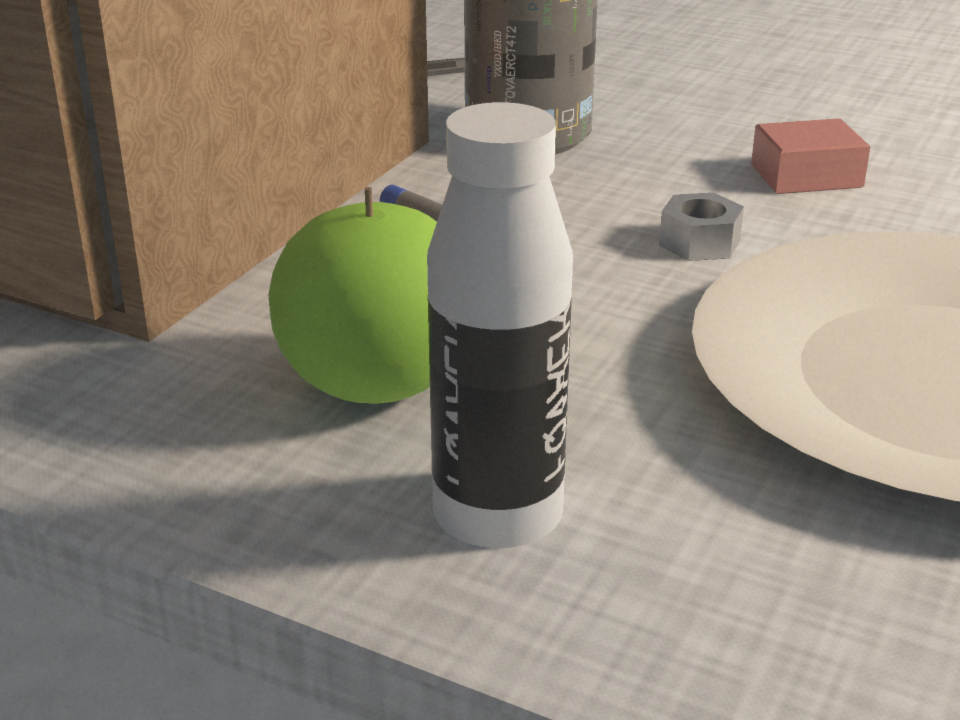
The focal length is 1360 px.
- Could you tell me how long the block is in the real world? Use millimeters. Just the number.
= 57
- Test: the nut width greater than 50mm? Yes or no?
= no
- Set the gripper width for the bottle: how wide is it? Use millimeters. Just the number.
= 41
- Please estimate the real-world length of the bottle, taking its longest visible dimension. Use millimeters. Just the number.
= 137
- how far is the nut at (701, 226) from the block at (810, 156) in real life
Use millimeters. Just the number.
= 93
- Please tell me the depth of the nut as seen from the camera. Use millimeters. Just the number.
= 583
